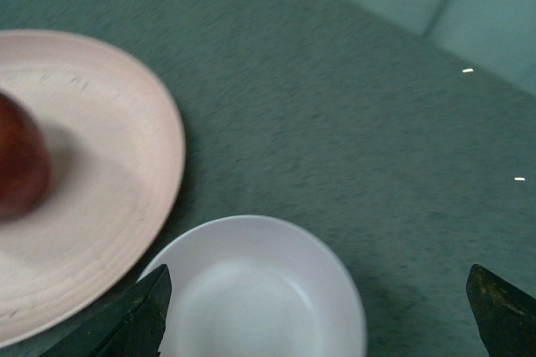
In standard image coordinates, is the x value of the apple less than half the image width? Yes
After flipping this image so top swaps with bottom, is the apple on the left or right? Left
